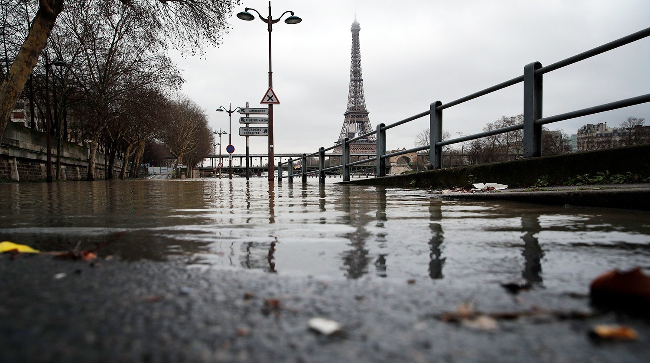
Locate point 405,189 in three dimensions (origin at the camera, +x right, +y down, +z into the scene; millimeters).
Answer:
(1351, 130, 7172)

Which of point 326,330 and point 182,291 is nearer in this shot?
point 326,330

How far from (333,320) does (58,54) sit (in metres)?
28.4

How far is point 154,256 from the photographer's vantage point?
1449 mm

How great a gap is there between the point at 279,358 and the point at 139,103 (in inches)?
1166

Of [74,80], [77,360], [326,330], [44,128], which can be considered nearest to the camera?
[77,360]

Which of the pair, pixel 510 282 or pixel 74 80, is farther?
pixel 74 80

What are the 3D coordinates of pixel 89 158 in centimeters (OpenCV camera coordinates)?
(-1533, -147, 2797)

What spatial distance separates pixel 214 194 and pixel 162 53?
23.6 meters

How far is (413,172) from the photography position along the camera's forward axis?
744cm

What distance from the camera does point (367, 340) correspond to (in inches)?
28.7

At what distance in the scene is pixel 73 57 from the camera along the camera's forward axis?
24.0 m

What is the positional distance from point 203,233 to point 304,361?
1.45m

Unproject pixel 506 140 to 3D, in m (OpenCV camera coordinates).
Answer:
(5.22, -1.18, 12.31)

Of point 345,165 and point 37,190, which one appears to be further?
point 345,165

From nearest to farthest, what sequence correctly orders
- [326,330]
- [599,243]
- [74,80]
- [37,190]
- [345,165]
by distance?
[326,330] → [599,243] → [37,190] → [345,165] → [74,80]

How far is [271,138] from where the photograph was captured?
1886 cm

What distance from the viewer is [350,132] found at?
2884 inches

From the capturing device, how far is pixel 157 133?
1690 inches

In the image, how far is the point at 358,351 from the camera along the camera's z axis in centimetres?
69

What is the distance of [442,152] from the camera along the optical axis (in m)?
6.81

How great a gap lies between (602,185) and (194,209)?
11.2 feet

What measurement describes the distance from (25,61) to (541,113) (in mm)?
10347
